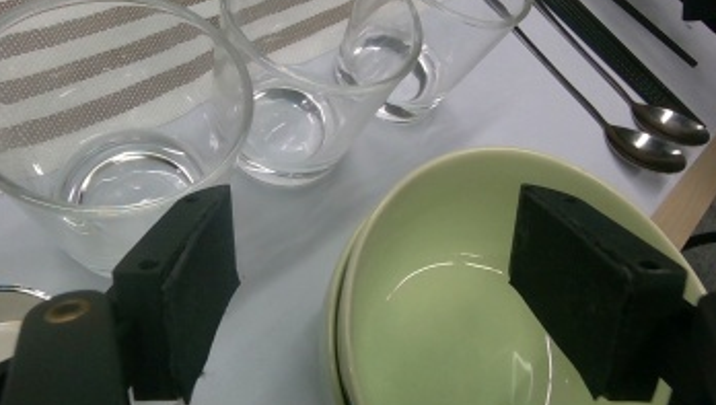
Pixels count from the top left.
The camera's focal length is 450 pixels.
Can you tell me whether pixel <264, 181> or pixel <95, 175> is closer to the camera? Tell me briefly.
Pixel <95, 175>.
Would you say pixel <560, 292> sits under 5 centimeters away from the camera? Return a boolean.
False
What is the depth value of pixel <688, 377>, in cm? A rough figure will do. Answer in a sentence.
It's about 7 centimeters away.
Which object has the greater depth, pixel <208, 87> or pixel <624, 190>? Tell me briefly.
Probably pixel <624, 190>.
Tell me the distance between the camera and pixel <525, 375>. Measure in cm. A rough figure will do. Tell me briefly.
Maybe 19 centimeters.
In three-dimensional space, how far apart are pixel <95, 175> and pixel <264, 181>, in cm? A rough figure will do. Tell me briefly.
Around 7 centimeters.
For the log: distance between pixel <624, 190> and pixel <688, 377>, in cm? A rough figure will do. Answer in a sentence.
My estimate is 27 centimeters.
